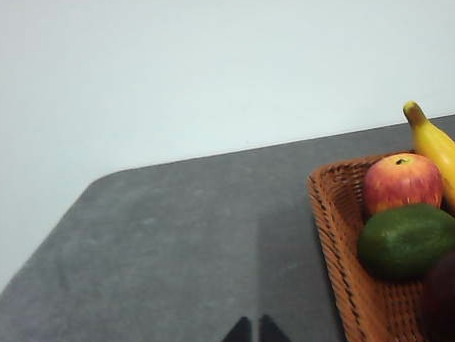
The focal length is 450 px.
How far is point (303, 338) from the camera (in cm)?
33.5
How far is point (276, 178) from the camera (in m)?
0.621
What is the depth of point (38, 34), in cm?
64.9
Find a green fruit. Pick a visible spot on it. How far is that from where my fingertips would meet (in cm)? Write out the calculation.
Where the fingertips would meet: pixel (259, 329), depth ≈ 12.3 cm
Green fruit: pixel (404, 239), depth ≈ 33.3 cm
Ahead = object depth − fingertip depth = 33.3 − 12.3 = 21.0 cm
Right of the fingertips ≈ 10.8 cm
Down from the fingertips ≈ -1.6 cm
Straight-line distance = √(ahead² + right² + down²) = √(21.0² + 10.8² + (-1.6)²) = 23.7 cm
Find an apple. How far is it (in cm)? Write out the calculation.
Pixel: (402, 179)
Opposite edges: (363, 186), (441, 178)
Size in the image = √((441 − 363)² + (186 − 178)²) = 78 px
Real size ≈ 6.5 cm
Depth = focal length × real size ÷ size in the image = 450 × 6.5 ÷ 78 = 37.5 cm
